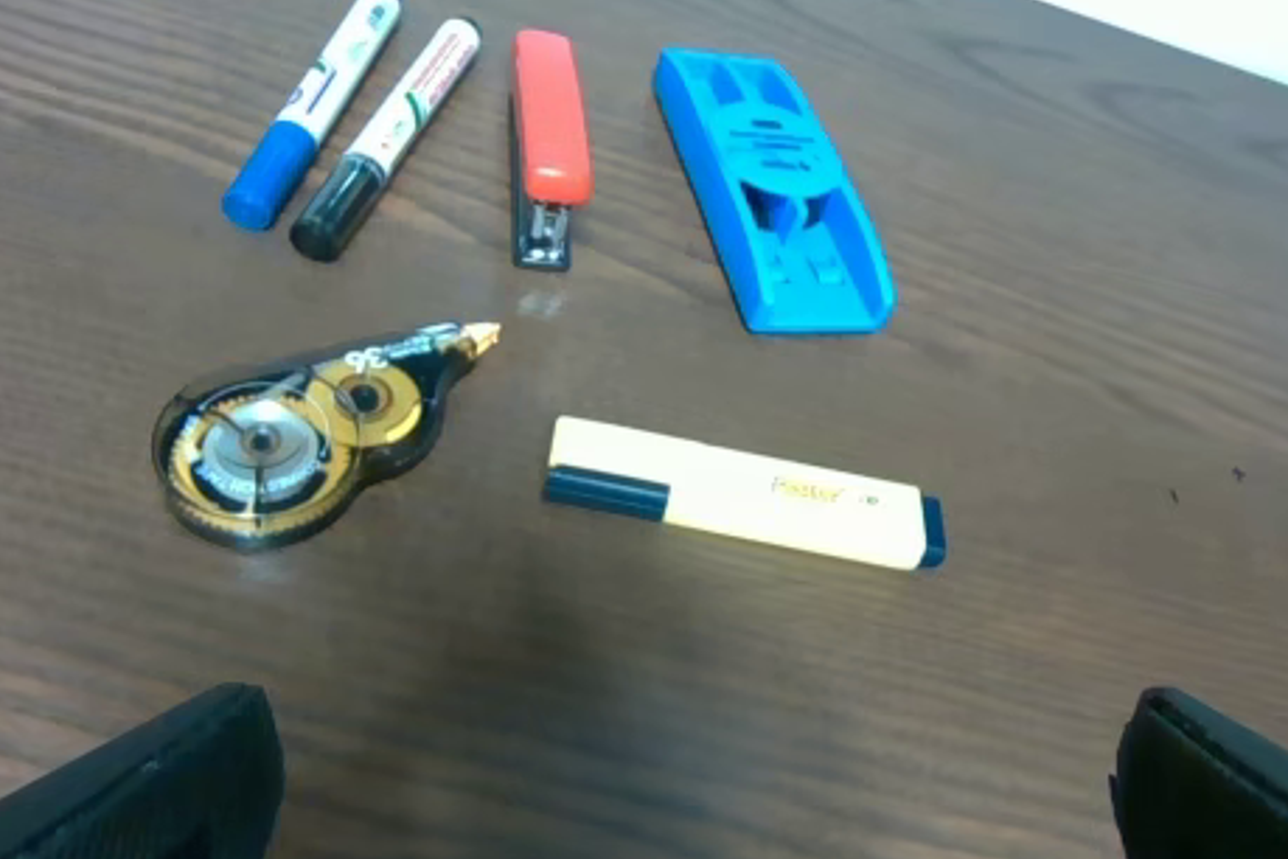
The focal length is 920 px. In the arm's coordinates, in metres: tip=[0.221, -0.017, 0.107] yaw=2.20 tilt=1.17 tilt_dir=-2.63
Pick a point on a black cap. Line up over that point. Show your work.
Black cap: pixel (332, 217)
Where the gripper would land: below the image
Error right in the image ≈ -0.082 m
Error up in the image ≈ 0.186 m
Image right, in the arm's axes = (cos(yaw), sin(yaw)) = (cos(2.20), sin(2.20)) = (-0.589, 0.808)
Image up, in the arm's axes = (-sin(yaw), cos(yaw)) = (-0.808, -0.589)
Move = error right × image right + error up × image up = -0.082 × (-0.589, 0.808) + 0.186 × (-0.808, -0.589) = (-0.102, -0.176) m
New position = tip + move = (0.221, -0.017) + (-0.102, -0.176) = (0.119, -0.193) m
Length of the move = √((-0.102)² + (-0.176)²) = 0.203 m
Lined up already (within 0.02 m)? 0.203 ≥ 0.02, so no
